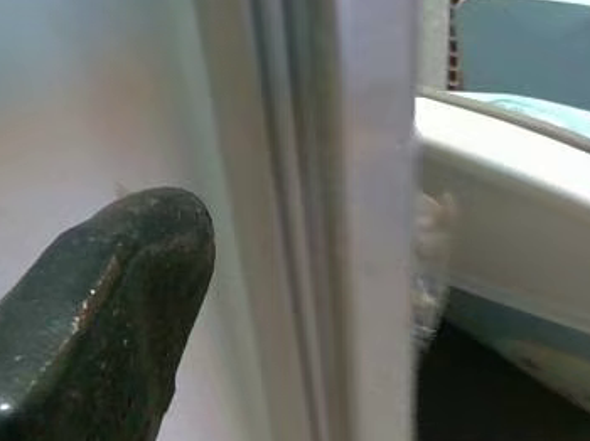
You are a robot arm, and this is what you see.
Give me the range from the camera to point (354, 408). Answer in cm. Approx. 17.9 cm
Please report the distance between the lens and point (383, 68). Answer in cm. Approx. 12.5 cm
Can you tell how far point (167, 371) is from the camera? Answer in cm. Approx. 8.6 cm
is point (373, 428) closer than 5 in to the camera No
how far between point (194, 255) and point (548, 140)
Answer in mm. Approx. 199 mm
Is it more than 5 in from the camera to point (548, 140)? Yes
